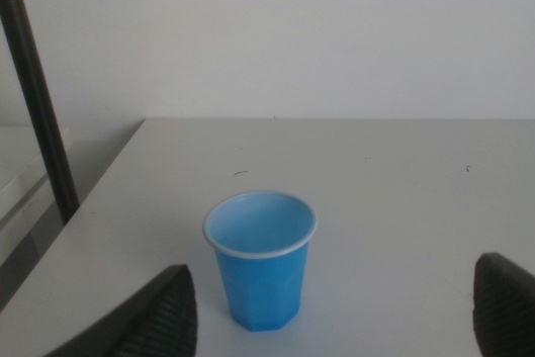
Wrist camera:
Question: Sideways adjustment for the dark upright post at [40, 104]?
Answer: Estimate: 251 mm to the left.

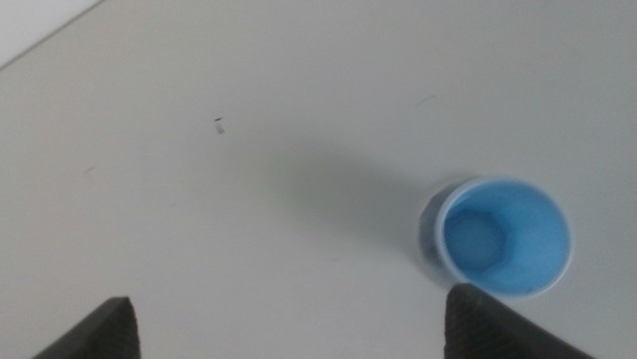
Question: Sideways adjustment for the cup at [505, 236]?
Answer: Estimate: 154 mm to the right.

